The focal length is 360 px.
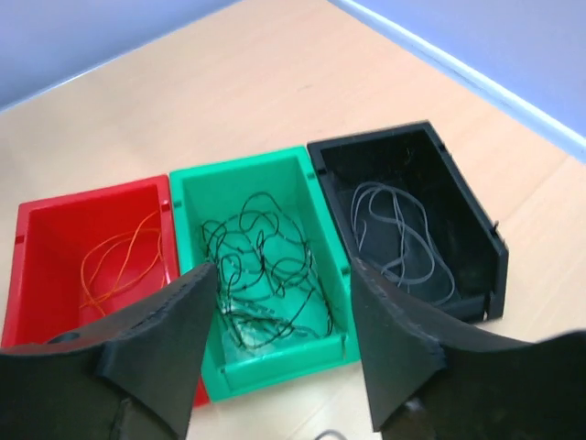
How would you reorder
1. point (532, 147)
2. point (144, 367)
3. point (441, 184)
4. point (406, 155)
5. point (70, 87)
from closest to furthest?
1. point (144, 367)
2. point (441, 184)
3. point (406, 155)
4. point (532, 147)
5. point (70, 87)

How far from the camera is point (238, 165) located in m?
0.312

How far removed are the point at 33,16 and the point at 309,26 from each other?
36.1cm

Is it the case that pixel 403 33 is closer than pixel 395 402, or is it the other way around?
pixel 395 402

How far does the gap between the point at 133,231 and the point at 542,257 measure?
399 millimetres

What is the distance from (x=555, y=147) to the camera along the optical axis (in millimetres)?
428

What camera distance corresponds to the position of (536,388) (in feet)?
0.127

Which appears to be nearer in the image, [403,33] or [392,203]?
[392,203]

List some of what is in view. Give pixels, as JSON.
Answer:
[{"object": "orange wire", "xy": [119, 261]}]

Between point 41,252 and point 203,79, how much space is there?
0.997ft

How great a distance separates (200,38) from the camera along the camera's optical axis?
52.9cm

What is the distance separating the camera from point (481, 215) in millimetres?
290

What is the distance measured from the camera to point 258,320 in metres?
0.319

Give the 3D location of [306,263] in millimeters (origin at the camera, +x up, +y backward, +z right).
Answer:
(-39, -347, 11)

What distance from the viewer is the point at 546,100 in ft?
1.427

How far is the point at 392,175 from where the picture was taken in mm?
385

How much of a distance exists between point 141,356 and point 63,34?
55.7 centimetres

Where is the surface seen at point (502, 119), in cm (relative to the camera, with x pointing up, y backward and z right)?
(12.9, -44.9, 26.0)
